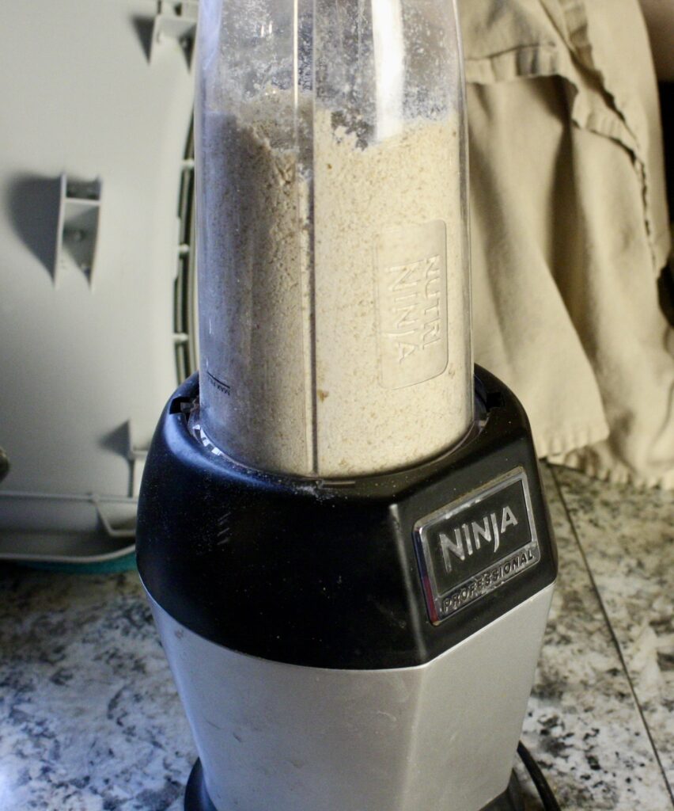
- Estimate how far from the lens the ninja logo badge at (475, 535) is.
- 478 millimetres
